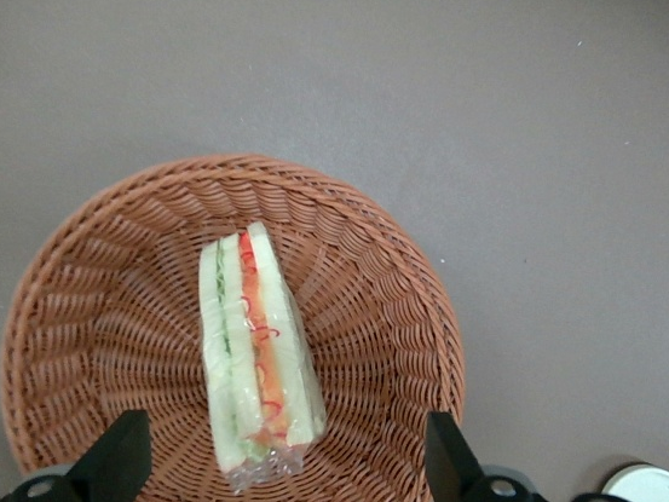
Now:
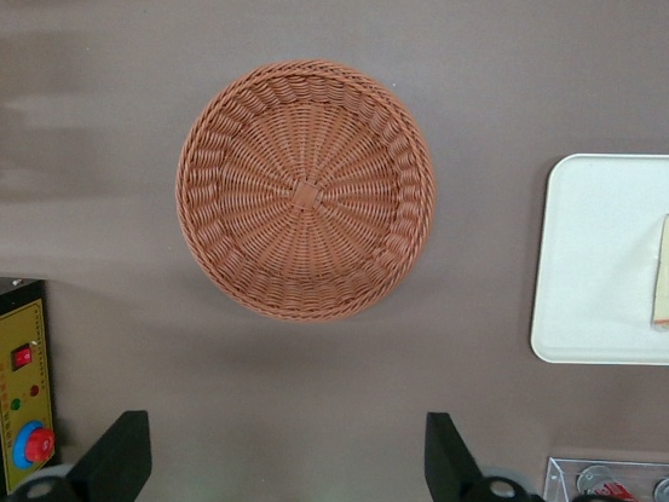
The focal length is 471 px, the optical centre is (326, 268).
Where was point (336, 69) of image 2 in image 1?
[373, 214]
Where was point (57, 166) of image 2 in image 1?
out of view
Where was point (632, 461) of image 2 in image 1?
out of view
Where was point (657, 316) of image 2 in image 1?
out of view
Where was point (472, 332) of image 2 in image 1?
out of view
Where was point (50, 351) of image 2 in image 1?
out of view
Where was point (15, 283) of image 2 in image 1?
out of view
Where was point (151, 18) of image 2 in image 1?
out of view
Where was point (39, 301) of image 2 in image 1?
out of view
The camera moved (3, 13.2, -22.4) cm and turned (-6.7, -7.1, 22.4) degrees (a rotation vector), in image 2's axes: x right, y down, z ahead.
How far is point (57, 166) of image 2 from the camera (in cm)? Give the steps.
Match in image 1: out of view, so can't triangulate
Depth ≈ 58.8 cm
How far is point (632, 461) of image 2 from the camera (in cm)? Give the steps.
Match in image 1: out of view, so can't triangulate
Depth ≈ 64.5 cm
